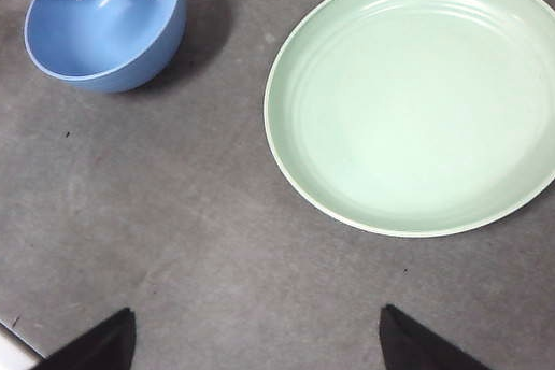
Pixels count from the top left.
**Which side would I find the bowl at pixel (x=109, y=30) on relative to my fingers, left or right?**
left

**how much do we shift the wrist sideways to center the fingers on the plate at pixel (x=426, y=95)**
right by 11.7 cm

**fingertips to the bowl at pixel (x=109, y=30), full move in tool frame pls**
left by 13.1 cm; up by 6.1 cm; forward by 35.5 cm

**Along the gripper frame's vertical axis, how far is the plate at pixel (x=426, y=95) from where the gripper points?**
up by 2.2 cm

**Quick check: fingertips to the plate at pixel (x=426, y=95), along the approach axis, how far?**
approx. 23.9 cm

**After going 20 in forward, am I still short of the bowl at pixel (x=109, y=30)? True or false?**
false

